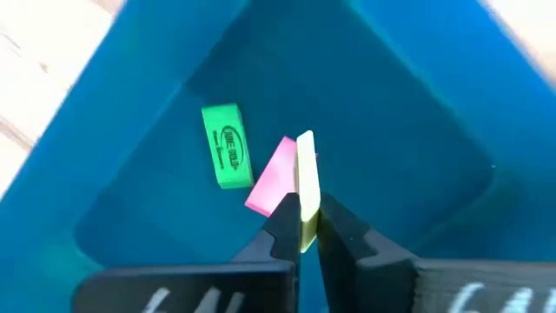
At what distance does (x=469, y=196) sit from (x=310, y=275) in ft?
0.355

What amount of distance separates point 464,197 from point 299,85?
0.116 meters

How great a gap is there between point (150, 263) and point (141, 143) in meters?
0.087

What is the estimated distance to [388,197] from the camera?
6.62 inches

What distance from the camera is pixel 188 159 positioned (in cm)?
16.8

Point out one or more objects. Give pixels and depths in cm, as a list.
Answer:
- green eraser (227, 147): 15.5 cm
- pink eraser (271, 176): 16.2 cm
- yellow-green eraser (306, 175): 10.4 cm

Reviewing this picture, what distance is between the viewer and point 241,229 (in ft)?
0.593

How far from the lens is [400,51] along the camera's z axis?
5.60 inches

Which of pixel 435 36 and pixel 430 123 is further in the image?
pixel 430 123

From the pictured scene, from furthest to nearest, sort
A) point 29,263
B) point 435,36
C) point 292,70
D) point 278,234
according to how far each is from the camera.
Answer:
point 29,263 → point 292,70 → point 435,36 → point 278,234

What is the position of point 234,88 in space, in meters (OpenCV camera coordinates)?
(-0.027, -0.038, 0.153)

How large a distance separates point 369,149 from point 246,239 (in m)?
0.096

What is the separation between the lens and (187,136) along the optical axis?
16.4 centimetres

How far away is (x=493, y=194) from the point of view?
158mm

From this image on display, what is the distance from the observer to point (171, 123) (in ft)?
0.532

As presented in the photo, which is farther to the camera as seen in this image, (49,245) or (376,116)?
(49,245)

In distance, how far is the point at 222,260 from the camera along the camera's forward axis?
19.0 centimetres

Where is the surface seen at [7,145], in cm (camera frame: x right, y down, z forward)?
(-17.5, -0.7, 17.7)
